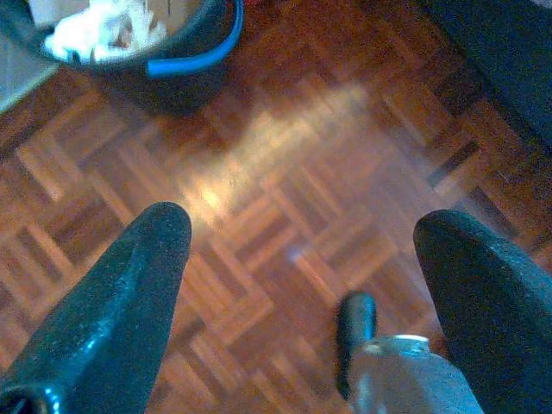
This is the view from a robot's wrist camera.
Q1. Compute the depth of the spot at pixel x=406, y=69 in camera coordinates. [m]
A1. 0.673

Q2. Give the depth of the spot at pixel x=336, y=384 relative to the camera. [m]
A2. 0.628

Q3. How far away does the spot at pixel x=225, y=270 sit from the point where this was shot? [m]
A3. 0.649

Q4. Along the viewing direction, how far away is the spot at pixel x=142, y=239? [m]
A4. 0.076

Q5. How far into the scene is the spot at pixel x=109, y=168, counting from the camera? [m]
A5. 0.663

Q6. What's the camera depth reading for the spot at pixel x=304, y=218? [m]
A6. 0.655

